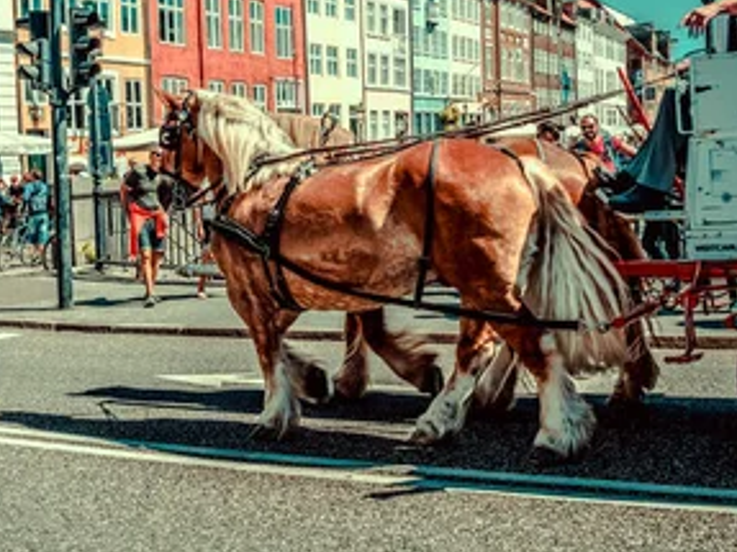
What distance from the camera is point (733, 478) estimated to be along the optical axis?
5.38m

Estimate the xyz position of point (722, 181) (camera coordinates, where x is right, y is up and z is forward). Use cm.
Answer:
(164, 45, 514)

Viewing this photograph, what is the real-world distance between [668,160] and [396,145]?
166 cm

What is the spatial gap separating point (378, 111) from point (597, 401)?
173 feet

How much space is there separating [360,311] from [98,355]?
13.6 ft

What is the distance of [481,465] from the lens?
5772 millimetres

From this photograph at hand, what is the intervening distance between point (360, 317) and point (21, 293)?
9.67 m

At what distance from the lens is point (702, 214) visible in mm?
5189

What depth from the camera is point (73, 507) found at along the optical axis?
5243 millimetres

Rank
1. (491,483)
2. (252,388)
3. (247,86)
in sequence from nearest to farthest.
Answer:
1. (491,483)
2. (252,388)
3. (247,86)

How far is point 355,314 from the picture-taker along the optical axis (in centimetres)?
744

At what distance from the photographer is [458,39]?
69.2 m

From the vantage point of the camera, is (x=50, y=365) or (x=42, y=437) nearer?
(x=42, y=437)

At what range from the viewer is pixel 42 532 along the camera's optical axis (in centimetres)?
487

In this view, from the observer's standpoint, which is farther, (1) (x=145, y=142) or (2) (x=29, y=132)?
(2) (x=29, y=132)

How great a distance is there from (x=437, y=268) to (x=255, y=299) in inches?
48.2

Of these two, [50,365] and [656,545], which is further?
[50,365]

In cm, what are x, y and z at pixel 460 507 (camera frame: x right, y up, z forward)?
(42, -106, 511)

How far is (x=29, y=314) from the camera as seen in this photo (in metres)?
13.2

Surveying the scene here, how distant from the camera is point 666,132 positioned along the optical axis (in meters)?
5.51

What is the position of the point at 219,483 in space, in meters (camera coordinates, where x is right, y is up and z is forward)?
(-0.77, -1.07, 5.60)

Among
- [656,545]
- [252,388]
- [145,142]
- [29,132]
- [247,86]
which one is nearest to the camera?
[656,545]

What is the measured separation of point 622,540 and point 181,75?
38.2 metres
